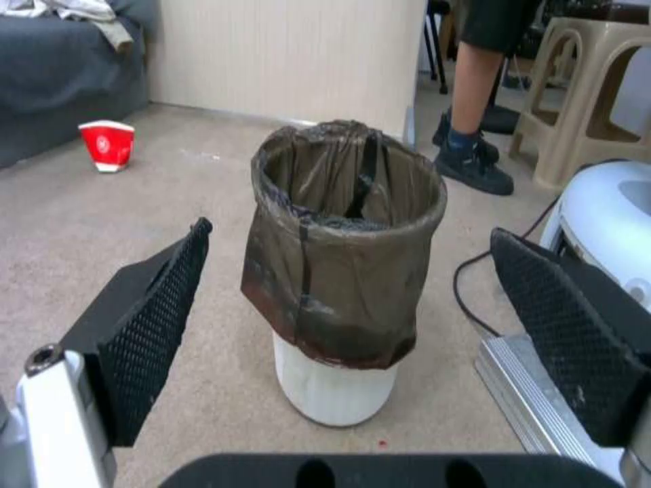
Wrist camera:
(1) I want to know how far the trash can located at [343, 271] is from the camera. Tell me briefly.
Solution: Maybe 13.3 inches.
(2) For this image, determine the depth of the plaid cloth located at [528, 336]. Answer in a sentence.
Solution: This photo doesn't show any plaid cloth.
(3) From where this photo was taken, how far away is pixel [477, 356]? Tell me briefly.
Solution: Depth: 22.0 inches.
